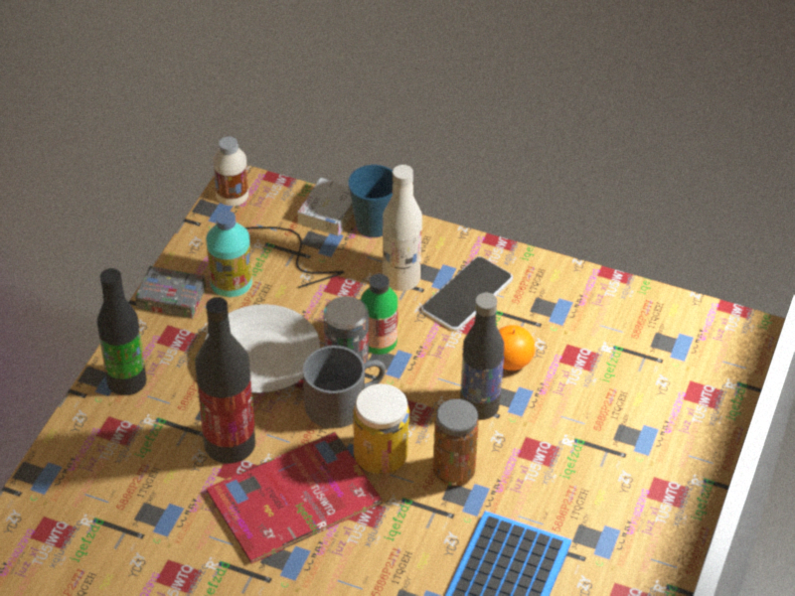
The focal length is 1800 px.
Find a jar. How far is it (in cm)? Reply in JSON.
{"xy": [455, 442], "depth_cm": 251.7}
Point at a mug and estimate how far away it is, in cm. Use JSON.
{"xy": [335, 384], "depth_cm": 271.8}
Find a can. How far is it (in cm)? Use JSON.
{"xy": [347, 325], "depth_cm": 264.2}
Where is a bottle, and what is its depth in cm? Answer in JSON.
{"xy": [381, 315], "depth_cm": 269.9}
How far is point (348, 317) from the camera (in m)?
2.652
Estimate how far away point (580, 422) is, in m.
2.679
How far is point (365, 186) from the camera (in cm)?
292.9
